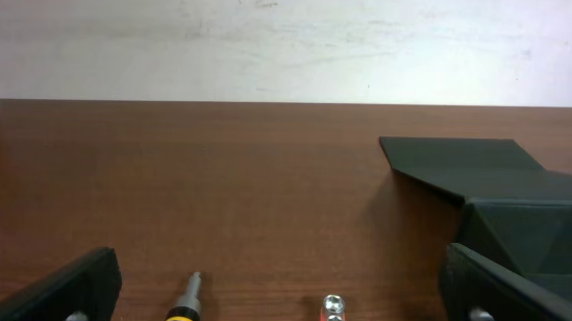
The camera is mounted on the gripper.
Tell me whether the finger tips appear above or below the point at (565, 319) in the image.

The finger tips appear above the point at (565, 319) in the image.

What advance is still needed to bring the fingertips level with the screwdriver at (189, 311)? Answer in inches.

The screwdriver at (189, 311) is 3.7 inches ahead.

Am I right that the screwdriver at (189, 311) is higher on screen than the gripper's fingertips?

No.

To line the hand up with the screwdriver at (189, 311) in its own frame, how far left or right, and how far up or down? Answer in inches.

It's 2.6 inches to the left and 5.6 inches down.

